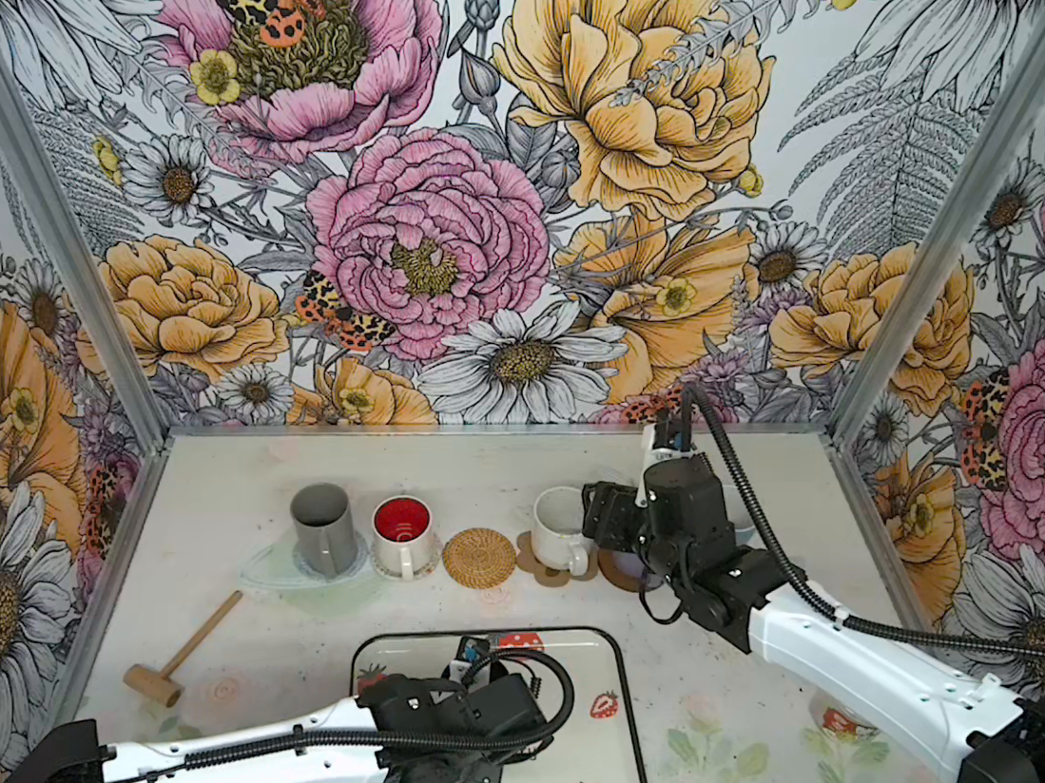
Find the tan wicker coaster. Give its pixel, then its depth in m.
(480, 559), 1.071 m
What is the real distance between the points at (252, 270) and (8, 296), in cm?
31.2
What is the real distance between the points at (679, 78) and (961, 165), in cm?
40.4
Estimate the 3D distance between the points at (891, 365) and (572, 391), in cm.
50.4
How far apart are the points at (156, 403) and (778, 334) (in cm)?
103.7
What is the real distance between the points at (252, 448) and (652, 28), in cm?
84.7
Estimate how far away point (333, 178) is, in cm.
95.3
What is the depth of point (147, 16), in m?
0.815
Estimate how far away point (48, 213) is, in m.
0.950
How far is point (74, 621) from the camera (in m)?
1.039
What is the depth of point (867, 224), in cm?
101.0
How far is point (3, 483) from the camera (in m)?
0.878
